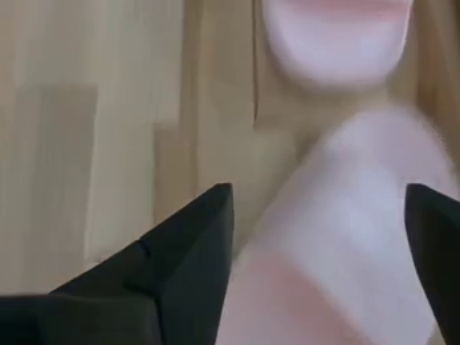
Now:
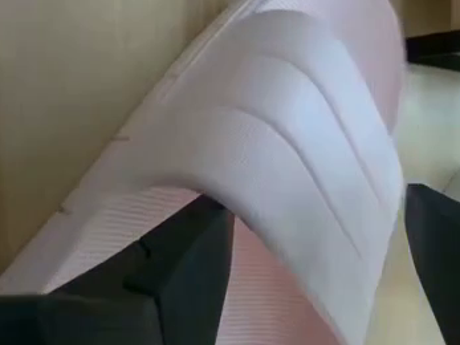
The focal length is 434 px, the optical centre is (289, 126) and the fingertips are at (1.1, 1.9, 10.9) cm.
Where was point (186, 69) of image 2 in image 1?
[280, 194]
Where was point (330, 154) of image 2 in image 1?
[363, 231]
